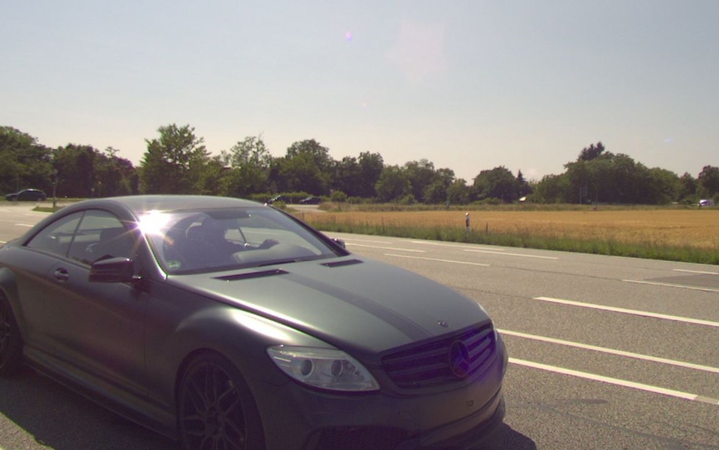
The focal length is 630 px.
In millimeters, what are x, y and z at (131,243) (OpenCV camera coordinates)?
(-2190, 161, 6096)

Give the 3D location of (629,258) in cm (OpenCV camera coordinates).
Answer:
(772, 90, 1783)

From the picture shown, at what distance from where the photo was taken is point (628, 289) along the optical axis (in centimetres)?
978

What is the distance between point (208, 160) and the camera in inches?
2146

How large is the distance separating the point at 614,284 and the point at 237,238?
7.20 meters

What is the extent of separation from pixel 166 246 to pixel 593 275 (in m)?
8.73

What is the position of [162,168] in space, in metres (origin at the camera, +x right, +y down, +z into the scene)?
(-15.91, -4.54, 50.85)

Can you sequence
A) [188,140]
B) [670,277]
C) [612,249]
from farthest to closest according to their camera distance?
[188,140], [612,249], [670,277]

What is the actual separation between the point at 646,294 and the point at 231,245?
6.55 metres

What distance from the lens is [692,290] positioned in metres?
9.96

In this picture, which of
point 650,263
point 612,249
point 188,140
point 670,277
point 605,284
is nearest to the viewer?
point 605,284

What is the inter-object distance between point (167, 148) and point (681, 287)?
47.5m

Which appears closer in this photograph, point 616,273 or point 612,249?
point 616,273

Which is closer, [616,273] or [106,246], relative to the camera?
[106,246]

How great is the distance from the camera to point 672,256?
55.7 feet

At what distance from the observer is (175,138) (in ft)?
171

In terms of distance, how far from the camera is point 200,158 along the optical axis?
5274 centimetres

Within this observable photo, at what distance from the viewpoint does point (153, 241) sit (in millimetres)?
6111

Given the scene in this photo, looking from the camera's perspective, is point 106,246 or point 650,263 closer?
point 106,246

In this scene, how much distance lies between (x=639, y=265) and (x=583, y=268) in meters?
2.33

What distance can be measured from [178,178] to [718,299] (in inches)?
1828

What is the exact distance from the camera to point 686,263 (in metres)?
16.6

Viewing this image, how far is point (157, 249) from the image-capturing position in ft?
20.1
